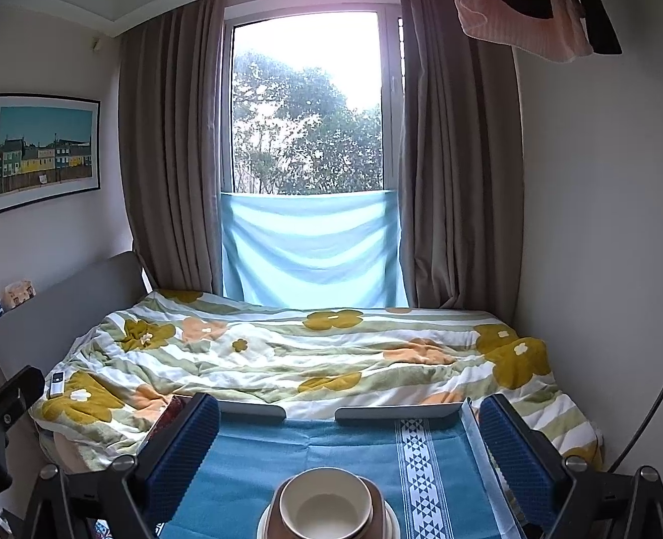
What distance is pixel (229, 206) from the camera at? Approx. 169.2 cm
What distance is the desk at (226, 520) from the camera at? Approx. 34.6 cm
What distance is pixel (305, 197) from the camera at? Approx. 168.0 cm
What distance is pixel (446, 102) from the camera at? Approx. 125.8 cm
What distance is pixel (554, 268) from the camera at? Approx. 109.4 cm
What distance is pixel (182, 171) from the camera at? Approx. 146.9 cm
